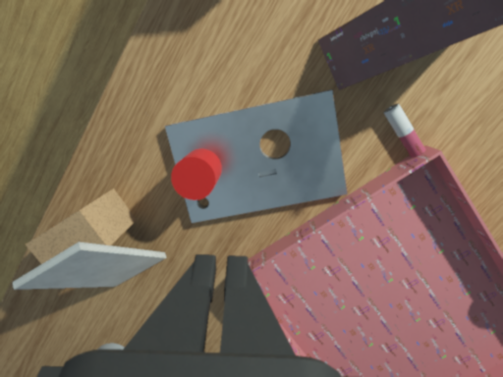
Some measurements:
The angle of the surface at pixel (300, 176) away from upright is 90 degrees.
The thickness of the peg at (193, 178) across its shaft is 4.9 cm.
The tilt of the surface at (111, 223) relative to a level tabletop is 90 degrees.
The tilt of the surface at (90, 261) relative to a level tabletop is 56 degrees.
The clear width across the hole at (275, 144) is 3.7 cm.
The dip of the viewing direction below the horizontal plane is 74 degrees.
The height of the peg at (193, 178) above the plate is 5.3 cm.
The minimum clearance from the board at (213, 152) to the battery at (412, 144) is 5.5 cm.
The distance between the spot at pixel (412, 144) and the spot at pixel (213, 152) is 23.3 cm.
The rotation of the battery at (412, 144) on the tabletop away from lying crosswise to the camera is 54 degrees.
